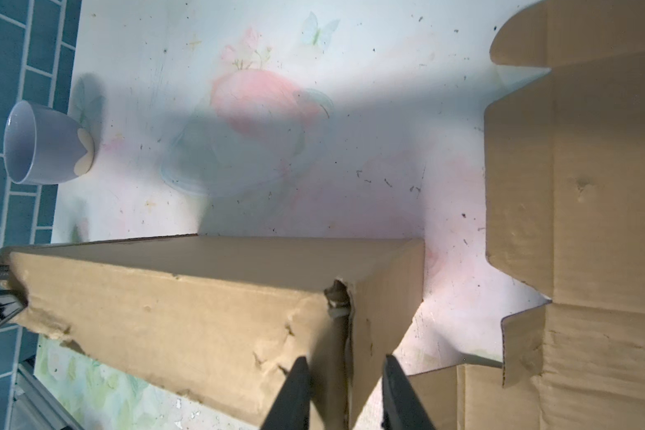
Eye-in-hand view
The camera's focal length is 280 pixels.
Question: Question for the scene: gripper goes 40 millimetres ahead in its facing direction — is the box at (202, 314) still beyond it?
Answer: No.

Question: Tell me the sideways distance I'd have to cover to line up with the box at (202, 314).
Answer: Left 58 millimetres.

